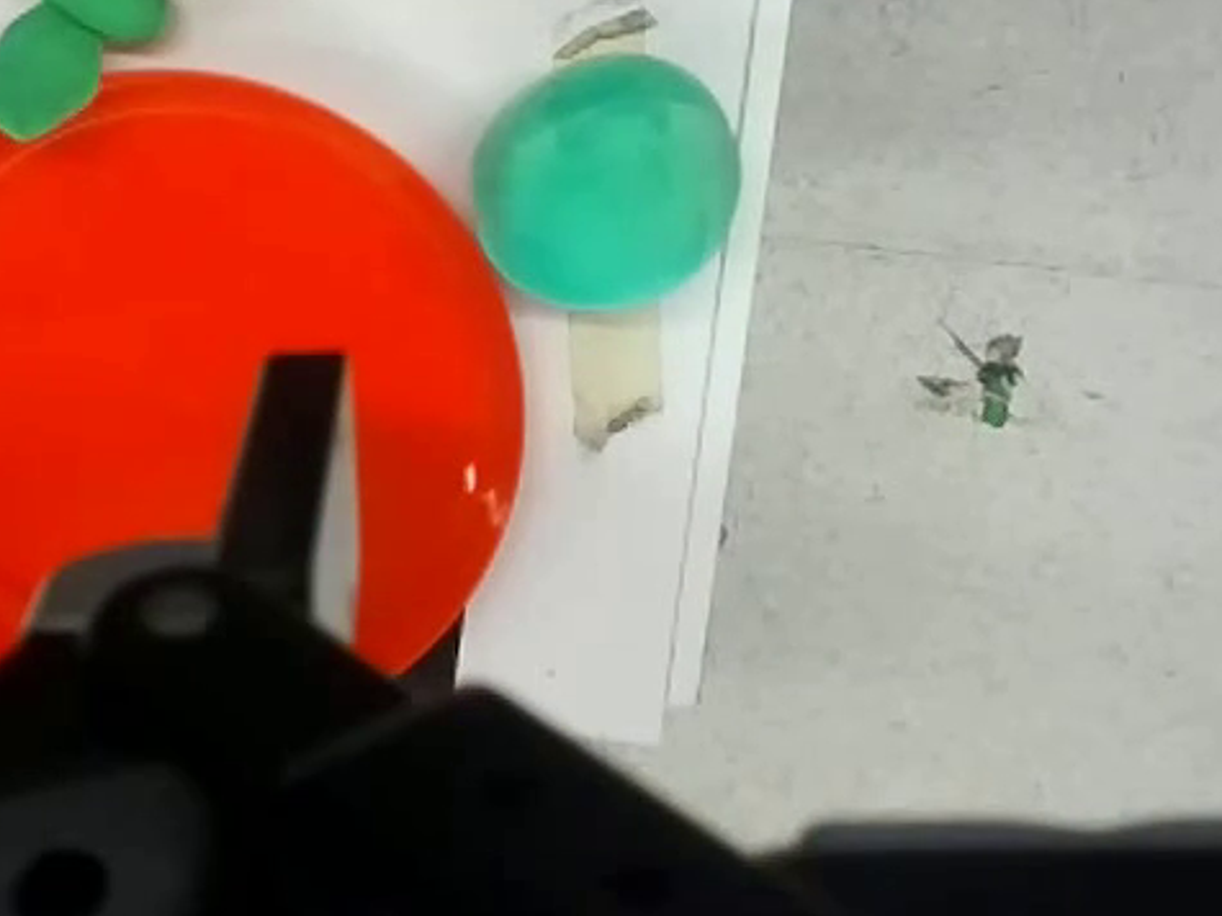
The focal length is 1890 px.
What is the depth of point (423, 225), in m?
0.501
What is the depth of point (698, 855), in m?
0.087
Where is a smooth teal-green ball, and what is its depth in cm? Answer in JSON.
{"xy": [608, 155], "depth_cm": 44.8}
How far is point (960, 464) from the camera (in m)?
1.395
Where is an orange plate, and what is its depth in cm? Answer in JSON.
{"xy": [163, 245], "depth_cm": 51.0}
